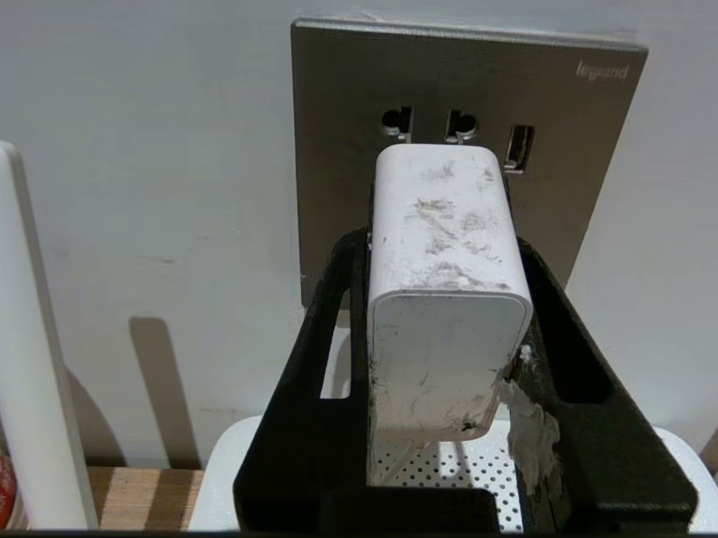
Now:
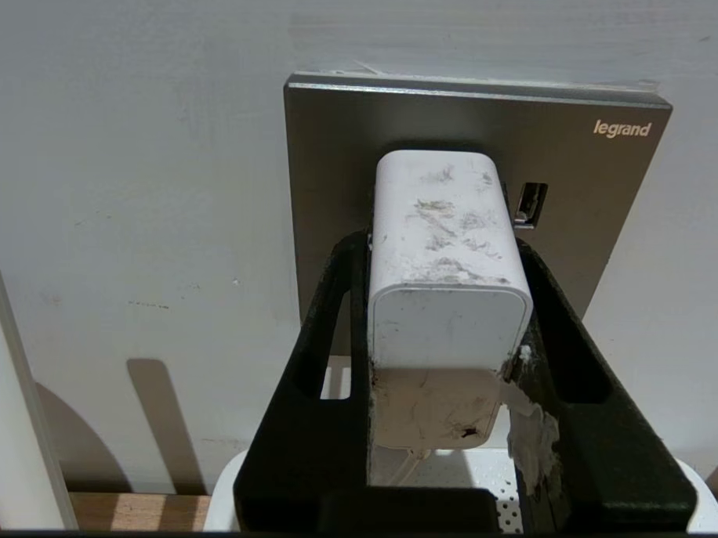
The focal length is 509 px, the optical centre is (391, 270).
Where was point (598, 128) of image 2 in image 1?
[580, 70]
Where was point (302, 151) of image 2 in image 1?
[307, 92]
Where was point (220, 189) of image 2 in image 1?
[228, 137]
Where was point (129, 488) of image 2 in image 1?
[124, 462]
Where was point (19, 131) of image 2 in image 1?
[40, 76]
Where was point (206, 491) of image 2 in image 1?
[200, 465]
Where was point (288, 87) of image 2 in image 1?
[295, 26]
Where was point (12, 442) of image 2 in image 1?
[26, 347]
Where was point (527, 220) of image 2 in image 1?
[517, 166]
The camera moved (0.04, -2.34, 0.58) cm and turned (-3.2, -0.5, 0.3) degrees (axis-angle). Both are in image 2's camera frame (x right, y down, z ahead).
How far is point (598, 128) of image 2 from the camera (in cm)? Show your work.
Same point in image 1: (580, 70)
Lens distortion: small
Without the rotation = (580, 70) rotated by (3.2, 0.5, -0.3) degrees = (589, 35)
Shift in y = 35 - 128 = -93 px
Pixels from centre = 35 - 270 = -235 px
Depth = (focal length * move down - pixels from centre * move ahead) / shift = (509 * (-2.34) - (-235) * 0.58) / (-93) = (-1191.06 - (-136.3)) / (-93) = -1054.76 / (-93) = 11.3 cm
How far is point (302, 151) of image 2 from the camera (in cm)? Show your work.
Same point in image 1: (307, 92)
Lens distortion: small
Without the rotation = (307, 92) rotated by (3.2, 0.5, -0.3) degrees = (309, 60)
Shift in y = 60 - 151 = -91 px
Pixels from centre = 60 - 270 = -210 px
Depth = (focal length * move down - pixels from centre * move ahead) / shift = (509 * (-2.34) - (-210) * 0.58) / (-91) = (-1191.06 - (-121.8)) / (-91) = -1069.26 / (-91) = 11.8 cm
